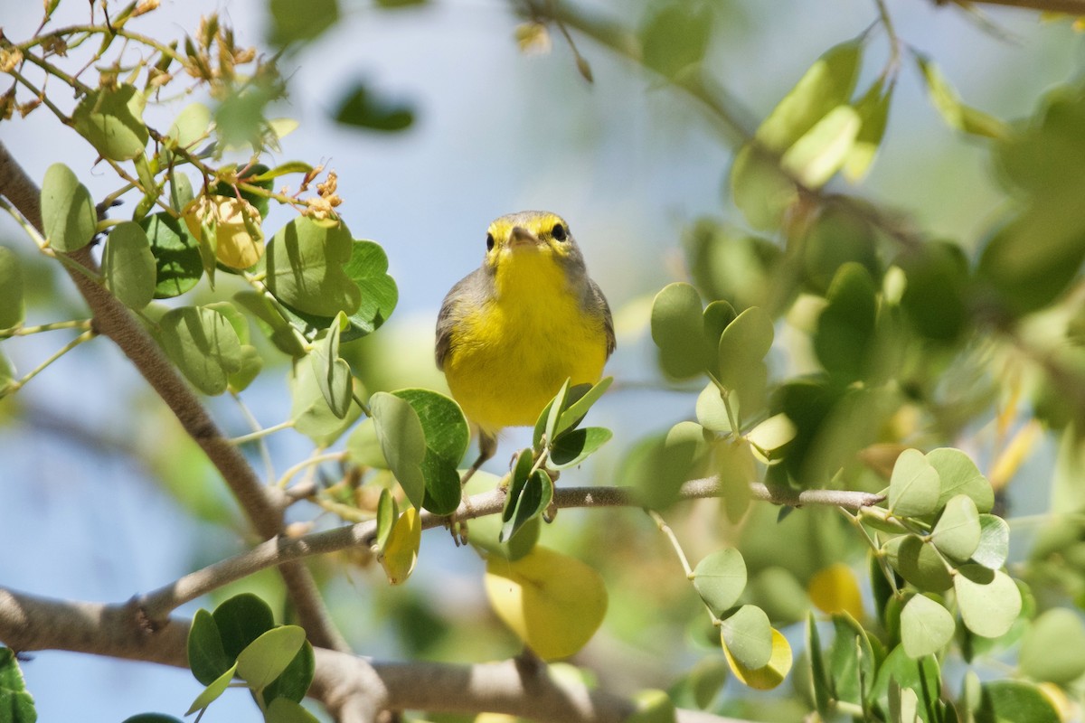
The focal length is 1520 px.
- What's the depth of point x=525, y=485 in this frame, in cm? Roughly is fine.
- 34 cm.
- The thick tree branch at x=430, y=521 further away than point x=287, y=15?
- Yes.
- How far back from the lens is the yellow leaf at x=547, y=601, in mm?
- 413 mm.
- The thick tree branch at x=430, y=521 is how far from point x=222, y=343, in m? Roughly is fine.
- 0.06 m.
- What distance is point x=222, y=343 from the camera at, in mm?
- 357 mm.
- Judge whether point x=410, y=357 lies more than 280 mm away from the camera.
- Yes.
